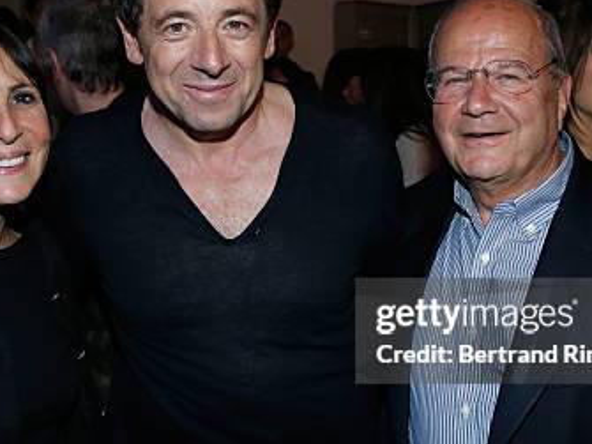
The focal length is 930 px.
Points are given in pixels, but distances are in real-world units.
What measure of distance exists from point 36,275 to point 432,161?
6.22ft

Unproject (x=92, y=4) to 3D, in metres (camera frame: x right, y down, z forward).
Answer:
(-0.63, -0.67, 2.83)

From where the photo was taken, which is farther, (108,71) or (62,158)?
(108,71)

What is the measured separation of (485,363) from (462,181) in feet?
1.35

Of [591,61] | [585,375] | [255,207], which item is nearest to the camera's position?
[585,375]

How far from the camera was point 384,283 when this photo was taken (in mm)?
1957

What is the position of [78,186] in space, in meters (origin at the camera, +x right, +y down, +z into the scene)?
(-0.47, -0.08, 1.99)

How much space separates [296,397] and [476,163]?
593 millimetres

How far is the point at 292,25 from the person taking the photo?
8.06 meters

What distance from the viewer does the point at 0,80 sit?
1.82 m

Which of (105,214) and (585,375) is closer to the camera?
(585,375)

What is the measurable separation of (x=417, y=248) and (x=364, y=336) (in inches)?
8.6

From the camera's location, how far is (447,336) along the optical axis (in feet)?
5.91

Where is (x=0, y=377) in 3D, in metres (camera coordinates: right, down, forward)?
(-0.57, 0.30, 1.77)

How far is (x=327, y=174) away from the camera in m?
1.95

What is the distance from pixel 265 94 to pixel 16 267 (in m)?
0.68

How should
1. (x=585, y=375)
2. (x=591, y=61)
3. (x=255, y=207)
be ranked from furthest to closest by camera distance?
(x=591, y=61), (x=255, y=207), (x=585, y=375)

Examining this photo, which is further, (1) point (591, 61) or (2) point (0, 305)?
(1) point (591, 61)

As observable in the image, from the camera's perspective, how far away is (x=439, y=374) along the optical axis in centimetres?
180

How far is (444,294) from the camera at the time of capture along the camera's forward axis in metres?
1.85

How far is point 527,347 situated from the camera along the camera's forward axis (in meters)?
1.64

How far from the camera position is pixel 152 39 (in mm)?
1869

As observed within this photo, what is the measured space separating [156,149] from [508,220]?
758 mm
